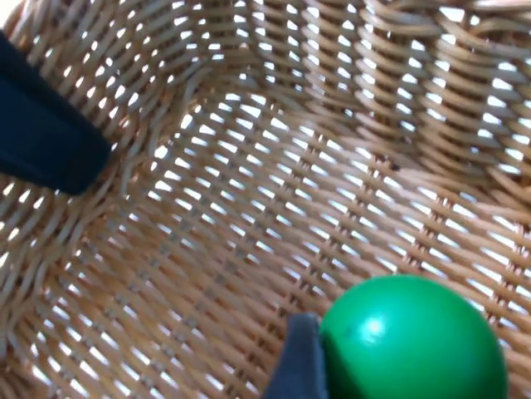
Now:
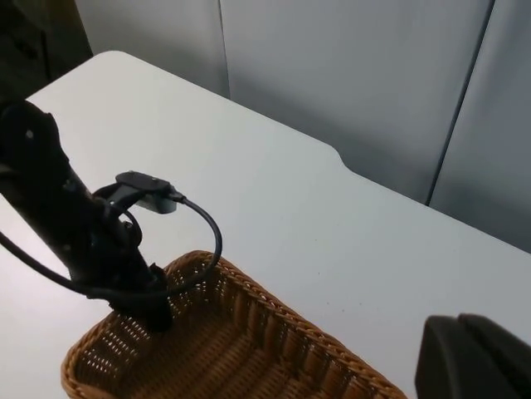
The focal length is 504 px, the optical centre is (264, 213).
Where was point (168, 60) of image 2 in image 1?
out of view
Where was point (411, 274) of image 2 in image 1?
out of view
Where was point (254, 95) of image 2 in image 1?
out of view
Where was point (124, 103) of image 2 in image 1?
out of view
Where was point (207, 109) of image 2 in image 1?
out of view
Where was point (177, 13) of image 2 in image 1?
out of view
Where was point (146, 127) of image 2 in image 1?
out of view
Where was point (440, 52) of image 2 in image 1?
out of view
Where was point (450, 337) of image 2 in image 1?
on the gripper
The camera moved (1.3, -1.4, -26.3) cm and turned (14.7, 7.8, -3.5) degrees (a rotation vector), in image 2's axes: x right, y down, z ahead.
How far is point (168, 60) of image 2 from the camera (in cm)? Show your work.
Same point in image 1: out of view, so can't triangulate
Depth ≈ 94.3 cm
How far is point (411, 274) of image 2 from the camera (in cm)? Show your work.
Same point in image 1: out of view, so can't triangulate
Depth ≈ 62.1 cm
